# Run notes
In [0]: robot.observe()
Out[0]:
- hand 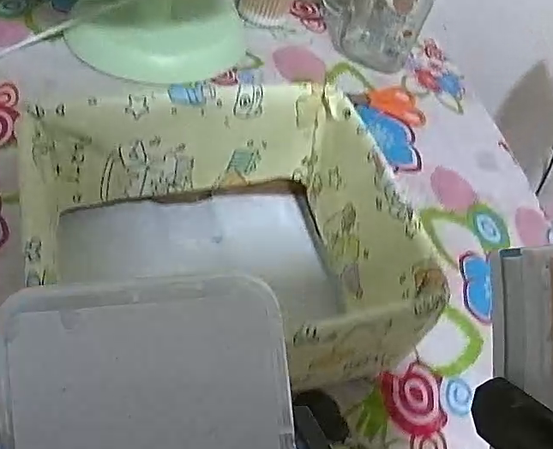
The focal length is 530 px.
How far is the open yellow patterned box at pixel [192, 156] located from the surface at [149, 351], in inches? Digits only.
9.4
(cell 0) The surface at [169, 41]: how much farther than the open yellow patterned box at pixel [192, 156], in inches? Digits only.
4.8
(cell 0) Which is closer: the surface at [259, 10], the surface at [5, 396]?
surface at [5, 396]
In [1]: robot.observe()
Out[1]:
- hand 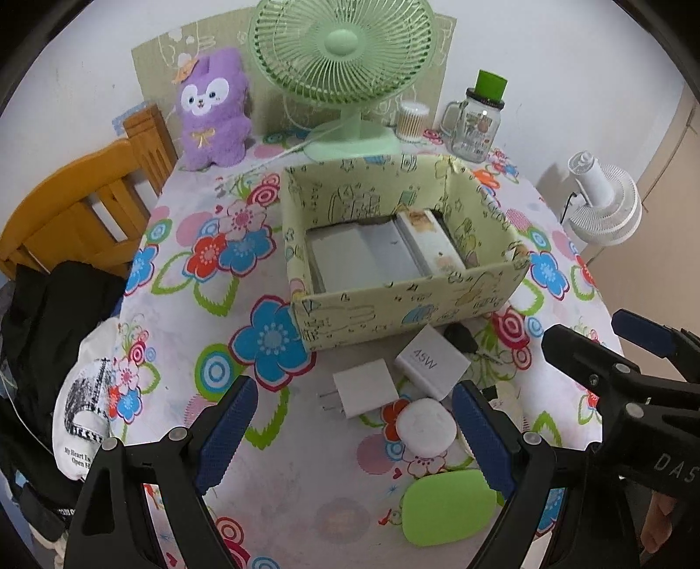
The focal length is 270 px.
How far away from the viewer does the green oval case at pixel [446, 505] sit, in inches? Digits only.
7.0
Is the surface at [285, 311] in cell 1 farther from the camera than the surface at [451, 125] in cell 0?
Nope
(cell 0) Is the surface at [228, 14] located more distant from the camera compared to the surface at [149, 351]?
Yep
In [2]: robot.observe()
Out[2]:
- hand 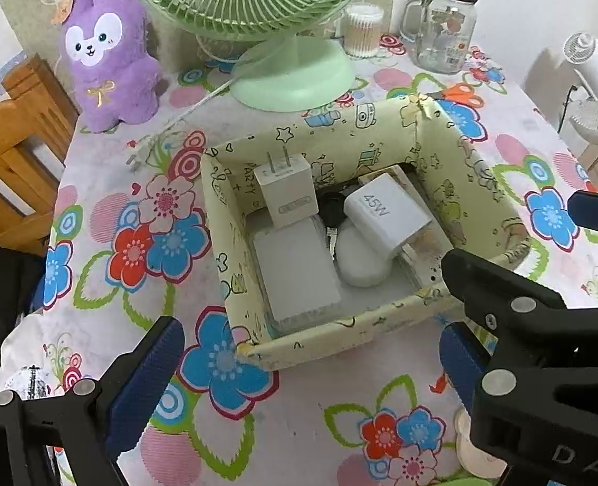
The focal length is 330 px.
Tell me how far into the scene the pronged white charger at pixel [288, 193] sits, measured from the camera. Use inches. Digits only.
9.4
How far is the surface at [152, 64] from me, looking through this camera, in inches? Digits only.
13.8
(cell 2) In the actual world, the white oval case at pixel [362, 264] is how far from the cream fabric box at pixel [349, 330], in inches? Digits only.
3.9
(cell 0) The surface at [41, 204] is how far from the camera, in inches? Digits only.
9.1
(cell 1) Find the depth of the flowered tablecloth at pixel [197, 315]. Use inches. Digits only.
10.1
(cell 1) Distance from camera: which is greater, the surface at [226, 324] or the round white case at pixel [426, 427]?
surface at [226, 324]
